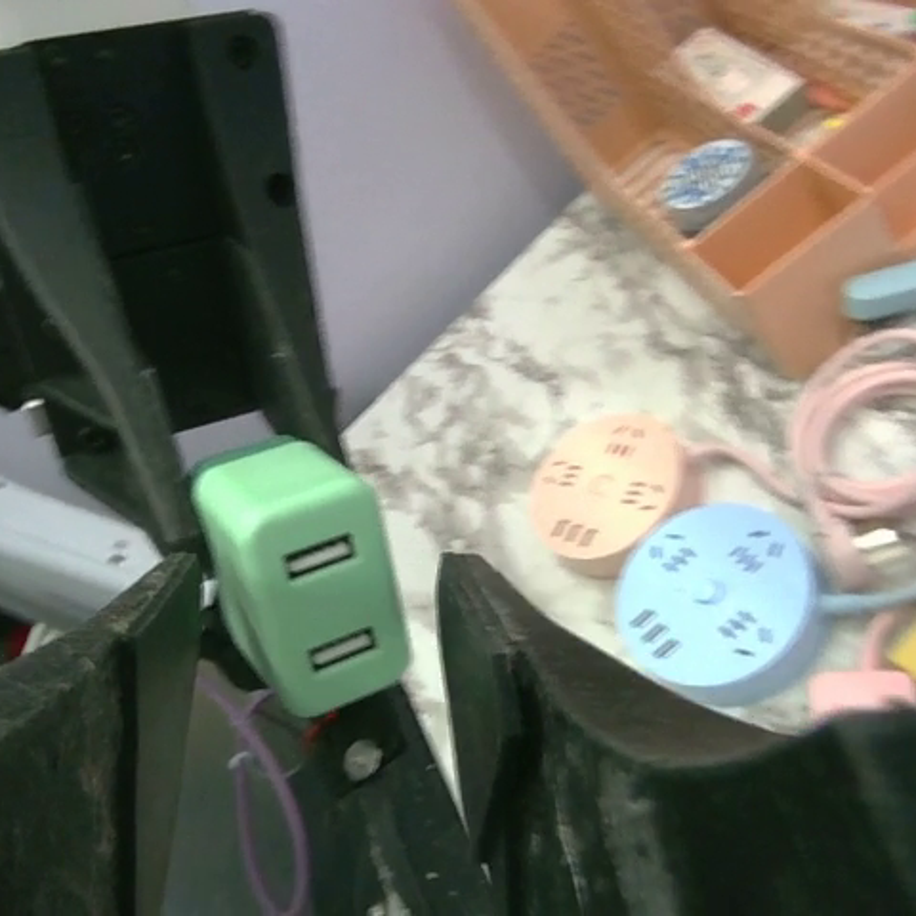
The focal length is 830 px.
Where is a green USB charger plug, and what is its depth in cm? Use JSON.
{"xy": [291, 516], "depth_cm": 13.5}
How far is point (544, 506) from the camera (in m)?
0.56
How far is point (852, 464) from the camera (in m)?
0.46
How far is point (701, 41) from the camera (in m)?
0.66
